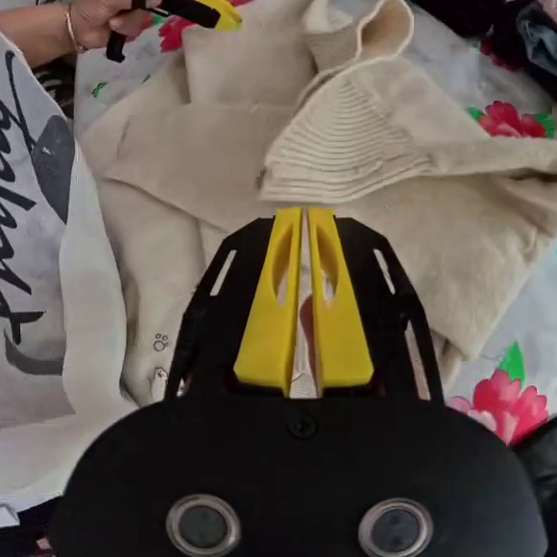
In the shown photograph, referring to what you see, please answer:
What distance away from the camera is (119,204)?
0.984 feet

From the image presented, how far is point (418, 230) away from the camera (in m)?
0.235

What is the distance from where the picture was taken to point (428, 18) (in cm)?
23.7

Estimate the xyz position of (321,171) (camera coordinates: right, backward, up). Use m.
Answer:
(0.040, -0.235, 0.099)

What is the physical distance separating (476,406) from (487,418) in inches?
0.94

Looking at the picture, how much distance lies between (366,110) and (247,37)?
0.188 m

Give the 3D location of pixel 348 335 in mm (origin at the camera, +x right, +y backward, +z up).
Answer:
(18, -72, -16)

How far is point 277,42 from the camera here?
0.259m

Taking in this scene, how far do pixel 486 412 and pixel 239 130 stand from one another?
421mm

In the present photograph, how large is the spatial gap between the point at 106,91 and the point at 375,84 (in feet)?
1.438

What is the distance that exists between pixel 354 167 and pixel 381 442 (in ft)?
0.795

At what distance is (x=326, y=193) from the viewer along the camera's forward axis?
23.9 cm

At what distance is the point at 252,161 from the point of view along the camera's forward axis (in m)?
0.269

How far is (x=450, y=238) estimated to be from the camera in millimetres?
227

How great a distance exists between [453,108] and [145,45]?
519mm

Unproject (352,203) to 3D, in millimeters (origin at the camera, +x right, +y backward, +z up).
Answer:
(72, -247, 72)

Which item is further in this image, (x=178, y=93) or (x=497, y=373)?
(x=178, y=93)

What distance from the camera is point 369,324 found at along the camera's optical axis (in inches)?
2.89

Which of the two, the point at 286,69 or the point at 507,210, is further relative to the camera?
the point at 286,69

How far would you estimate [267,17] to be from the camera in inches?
9.52
